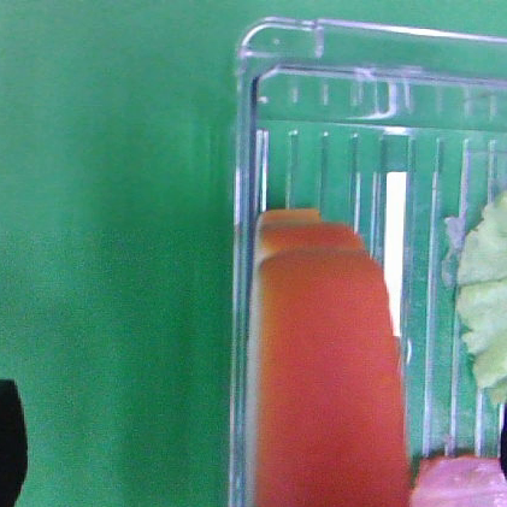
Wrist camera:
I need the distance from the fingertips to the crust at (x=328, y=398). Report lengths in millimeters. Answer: 45
